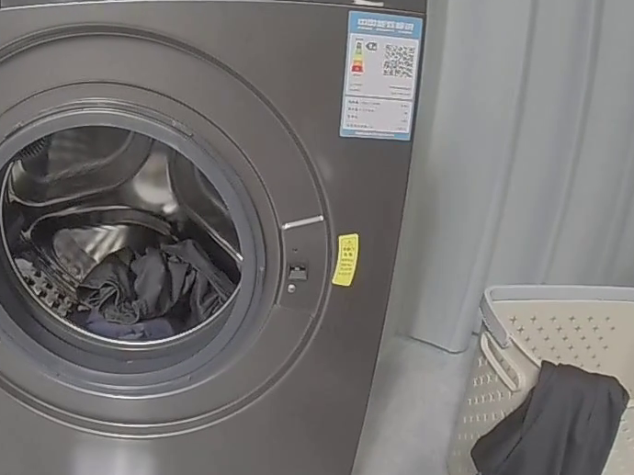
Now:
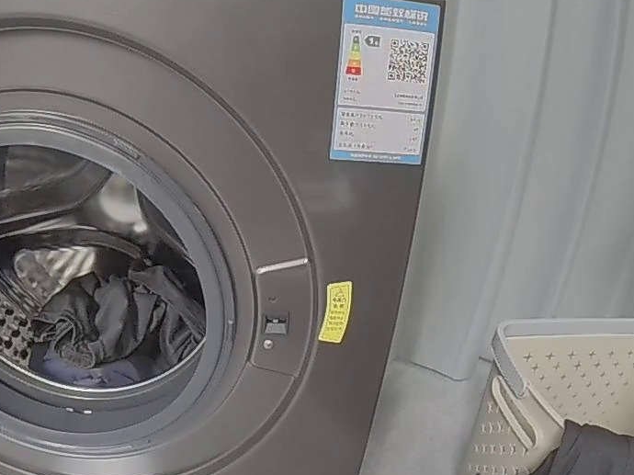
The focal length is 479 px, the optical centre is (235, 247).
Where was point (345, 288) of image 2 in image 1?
[353, 240]
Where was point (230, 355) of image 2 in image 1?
[260, 297]
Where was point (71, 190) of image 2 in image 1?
[109, 175]
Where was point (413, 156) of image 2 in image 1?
[404, 135]
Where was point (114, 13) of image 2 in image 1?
[175, 24]
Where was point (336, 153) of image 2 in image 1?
[345, 132]
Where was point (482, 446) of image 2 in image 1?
[474, 398]
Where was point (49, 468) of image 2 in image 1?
[94, 411]
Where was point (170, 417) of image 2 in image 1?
[205, 358]
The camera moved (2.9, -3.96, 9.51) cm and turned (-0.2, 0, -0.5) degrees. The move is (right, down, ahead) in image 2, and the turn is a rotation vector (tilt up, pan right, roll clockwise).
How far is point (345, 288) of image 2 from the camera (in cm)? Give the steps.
In image 1: (353, 240)
Lens distortion: small
With the camera's turn undone = (353, 240) rotated by (0.2, 0, 0.5) degrees = (353, 239)
Parallax in y = 239 - 288 = -49 px
Pixels from centre = 239 - 247 = -8 px
Depth = (focal length × move down - pixels from centre × move ahead) / parallax = (479 × (-3.96) - (-8) × 9.51) / (-49) = (-1896.84 - (-76.08)) / (-49) = -1820.76 / (-49) = 37.2 cm
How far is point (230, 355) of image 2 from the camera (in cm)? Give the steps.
In image 1: (260, 297)
Lens distortion: small
With the camera's turn undone = (260, 297) rotated by (0.2, 0, 0.5) degrees = (260, 296)
Parallax in y = 296 - 355 = -59 px
Pixels from centre = 296 - 247 = 49 px
Depth = (focal length × move down - pixels from centre × move ahead) / parallax = (479 × (-3.96) - 49 × 9.51) / (-59) = (-1896.84 - 465.99) / (-59) = -2362.83 / (-59) = 40.0 cm
